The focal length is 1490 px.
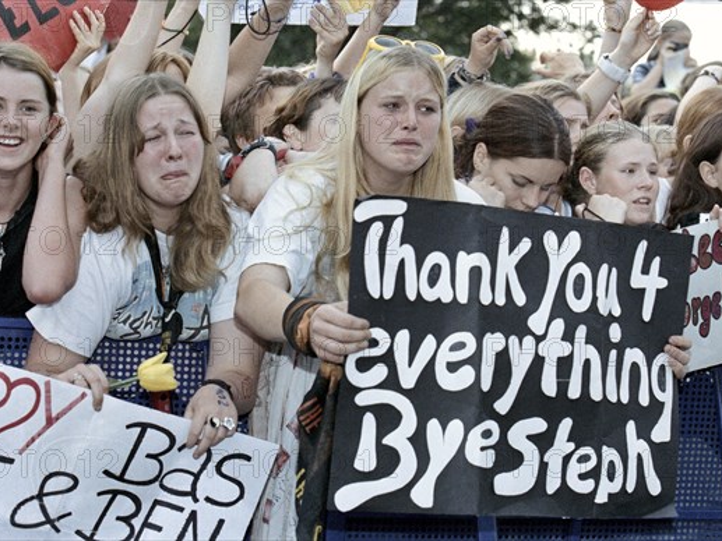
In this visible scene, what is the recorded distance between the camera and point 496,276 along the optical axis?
428cm

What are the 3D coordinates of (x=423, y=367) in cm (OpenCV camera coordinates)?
(18, 27, 415)

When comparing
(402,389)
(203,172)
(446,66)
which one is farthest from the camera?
(446,66)

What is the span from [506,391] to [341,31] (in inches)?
111

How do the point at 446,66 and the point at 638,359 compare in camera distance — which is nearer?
the point at 638,359

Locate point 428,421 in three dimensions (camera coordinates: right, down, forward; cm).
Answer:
(19, 42, 416)

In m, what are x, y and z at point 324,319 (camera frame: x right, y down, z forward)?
(-0.10, 0.13, 4.01)

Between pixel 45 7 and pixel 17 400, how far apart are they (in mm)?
2005

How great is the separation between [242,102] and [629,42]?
185 cm

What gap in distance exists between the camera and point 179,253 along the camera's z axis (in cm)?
469

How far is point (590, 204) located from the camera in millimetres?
5636

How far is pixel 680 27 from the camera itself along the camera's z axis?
396 inches

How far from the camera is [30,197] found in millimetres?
4816

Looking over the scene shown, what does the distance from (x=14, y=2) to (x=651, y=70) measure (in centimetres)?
595

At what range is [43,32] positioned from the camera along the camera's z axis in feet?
18.7

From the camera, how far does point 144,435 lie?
4344 millimetres

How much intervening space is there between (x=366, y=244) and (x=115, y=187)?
3.33ft

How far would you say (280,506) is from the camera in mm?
4626

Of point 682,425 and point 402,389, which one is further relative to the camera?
point 682,425

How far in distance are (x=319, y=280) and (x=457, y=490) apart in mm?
793

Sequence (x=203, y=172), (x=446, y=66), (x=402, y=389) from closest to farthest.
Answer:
(x=402, y=389) < (x=203, y=172) < (x=446, y=66)

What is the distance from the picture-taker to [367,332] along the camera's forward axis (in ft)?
13.3

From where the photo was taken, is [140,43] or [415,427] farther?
[140,43]
